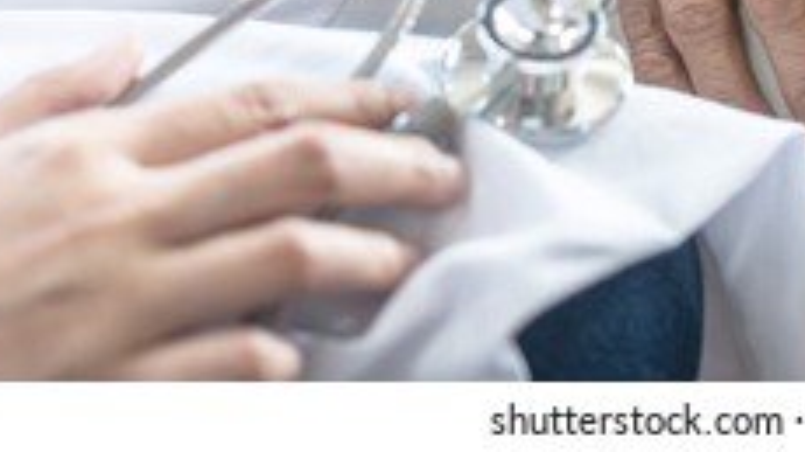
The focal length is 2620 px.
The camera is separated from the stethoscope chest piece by 65.0 centimeters.
